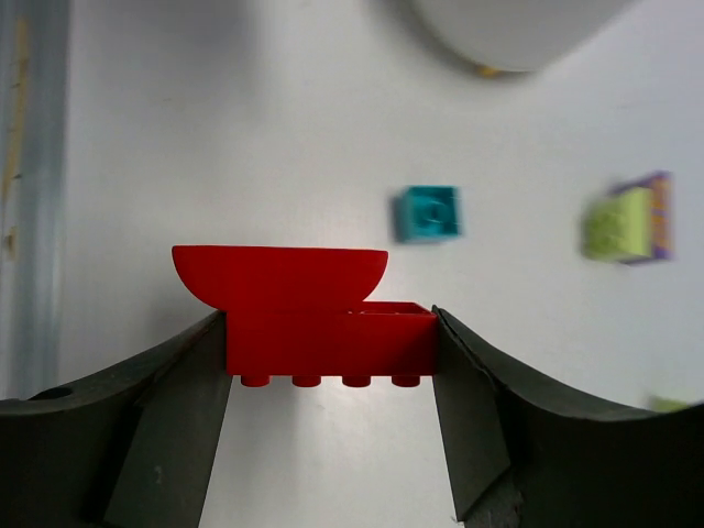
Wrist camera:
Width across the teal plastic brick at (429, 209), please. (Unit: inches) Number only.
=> 1.4
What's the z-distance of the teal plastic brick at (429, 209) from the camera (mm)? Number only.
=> 265
